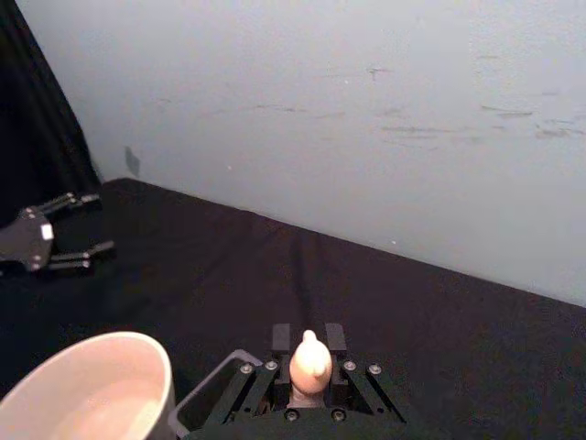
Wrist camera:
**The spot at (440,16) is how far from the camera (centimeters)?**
It's 30.0 centimeters away.

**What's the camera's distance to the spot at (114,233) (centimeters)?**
The depth is 61.9 centimeters.

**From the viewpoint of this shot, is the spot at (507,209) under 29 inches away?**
yep

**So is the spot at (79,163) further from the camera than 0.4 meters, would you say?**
yep

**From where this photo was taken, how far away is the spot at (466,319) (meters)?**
It's 0.347 meters away.

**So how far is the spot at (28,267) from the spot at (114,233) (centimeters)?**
Around 29.5 centimeters, point to point.

